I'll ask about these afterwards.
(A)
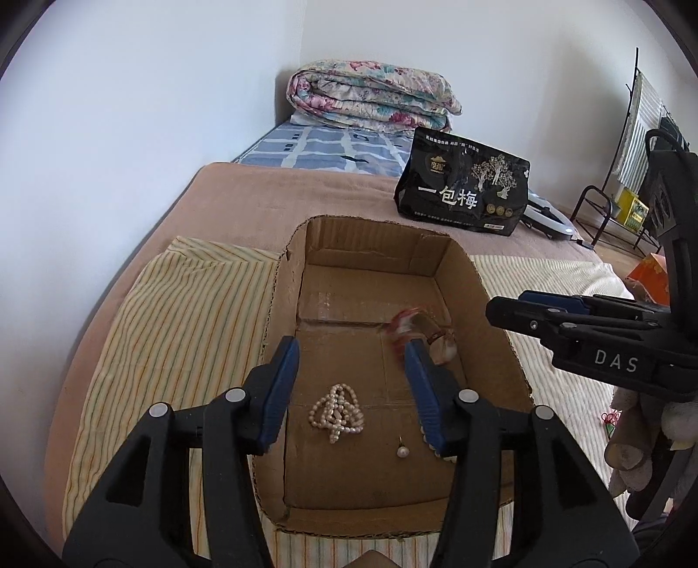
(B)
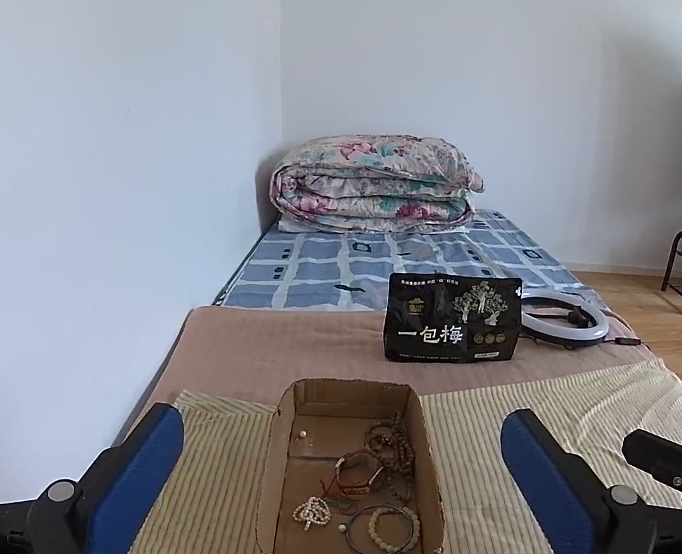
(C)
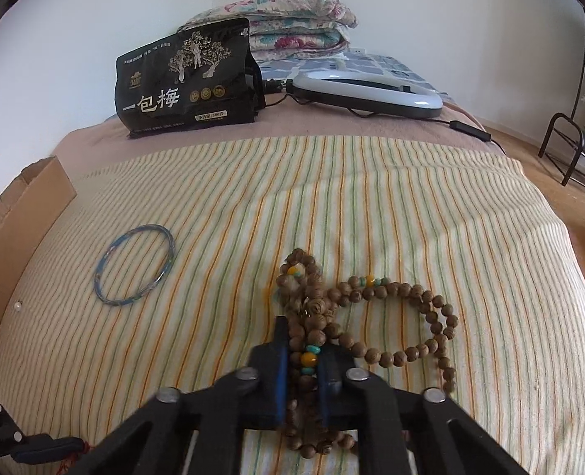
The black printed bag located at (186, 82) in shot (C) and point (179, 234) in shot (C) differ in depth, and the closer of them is point (179, 234) in shot (C).
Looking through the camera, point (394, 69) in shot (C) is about 74.1 cm away.
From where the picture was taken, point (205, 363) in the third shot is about 10.8 cm away.
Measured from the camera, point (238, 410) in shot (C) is 5.7 cm away.
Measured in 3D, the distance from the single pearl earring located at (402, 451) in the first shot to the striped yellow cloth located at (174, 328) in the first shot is 22.0 cm.
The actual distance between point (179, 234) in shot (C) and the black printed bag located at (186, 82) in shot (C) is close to 24.9 cm.
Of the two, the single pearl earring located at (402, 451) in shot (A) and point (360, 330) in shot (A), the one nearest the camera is the single pearl earring located at (402, 451) in shot (A).
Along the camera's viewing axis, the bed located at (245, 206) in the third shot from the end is 38.8 cm out.
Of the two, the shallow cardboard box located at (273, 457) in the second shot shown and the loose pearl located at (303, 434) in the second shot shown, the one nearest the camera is the shallow cardboard box.
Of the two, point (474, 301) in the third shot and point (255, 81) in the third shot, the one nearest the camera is point (474, 301) in the third shot.
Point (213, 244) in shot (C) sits 15.8 cm from the camera.
